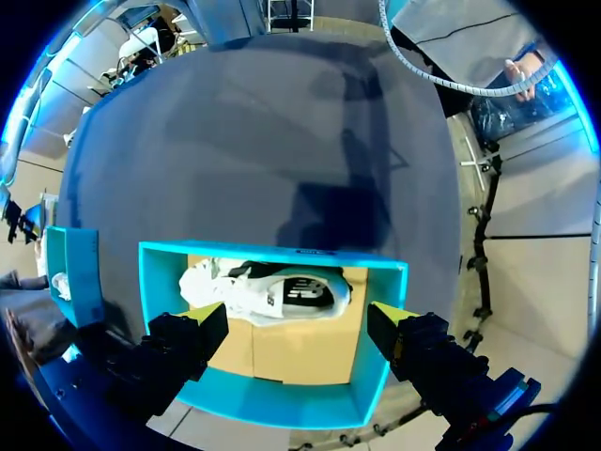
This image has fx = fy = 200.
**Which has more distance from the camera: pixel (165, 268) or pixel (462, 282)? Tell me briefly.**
Probably pixel (462, 282).

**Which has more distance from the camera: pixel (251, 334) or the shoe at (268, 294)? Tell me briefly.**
Probably pixel (251, 334).

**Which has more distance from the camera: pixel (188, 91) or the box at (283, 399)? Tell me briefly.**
Probably pixel (188, 91).

